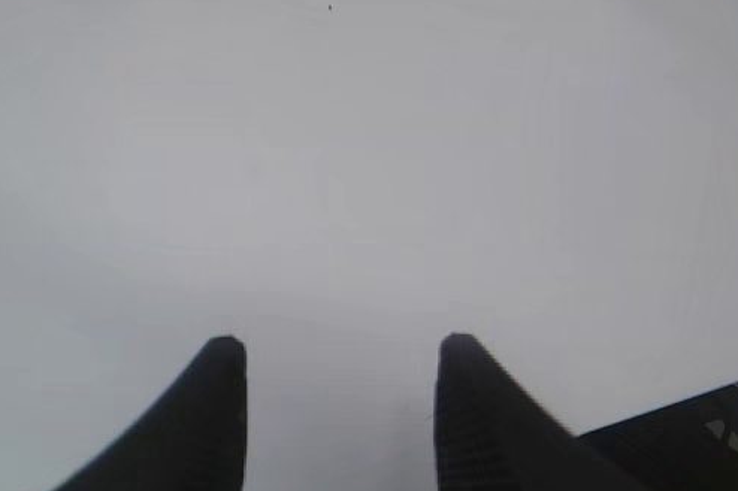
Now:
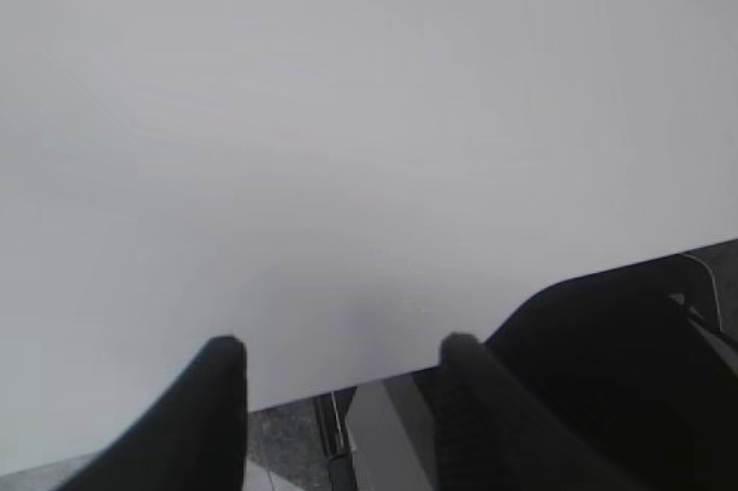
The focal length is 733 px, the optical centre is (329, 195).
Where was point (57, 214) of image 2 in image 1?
[83, 402]
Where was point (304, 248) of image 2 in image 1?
[322, 419]
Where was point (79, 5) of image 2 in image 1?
[104, 204]
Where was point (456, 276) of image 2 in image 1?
hidden
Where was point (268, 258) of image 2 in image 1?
[288, 432]
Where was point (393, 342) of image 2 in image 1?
out of view
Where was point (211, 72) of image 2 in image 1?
[225, 255]
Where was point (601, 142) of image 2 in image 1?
[600, 295]
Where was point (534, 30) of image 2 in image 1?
[522, 194]
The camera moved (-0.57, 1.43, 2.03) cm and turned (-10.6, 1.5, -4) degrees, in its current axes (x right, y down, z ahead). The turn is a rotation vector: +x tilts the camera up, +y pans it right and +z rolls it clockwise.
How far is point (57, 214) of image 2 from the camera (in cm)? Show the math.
In image 1: (83, 402)
Lens distortion: small
Without the rotation = (83, 402) rotated by (10.6, -1.5, 4) degrees = (61, 245)
Parallax in y = 245 - 214 = 31 px
Pixels from centre = 245 - 195 = 50 px
Depth = (focal length × move down - pixels from centre × move ahead) / parallax = (733 × 1.43 - 50 × 2.03) / 31 = (1048.19 - 101.5) / 31 = 946.69 / 31 = 30.5 cm
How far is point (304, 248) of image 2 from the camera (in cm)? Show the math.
In image 1: (322, 419)
Lens distortion: small
Without the rotation = (322, 419) rotated by (10.6, -1.5, 4) degrees = (293, 276)
Parallax in y = 276 - 248 = 28 px
Pixels from centre = 276 - 195 = 81 px
Depth = (focal length × move down - pixels from centre × move ahead) / parallax = (733 × 1.43 - 81 × 2.03) / 28 = (1048.19 - 164.43) / 28 = 883.76 / 28 = 31.6 cm
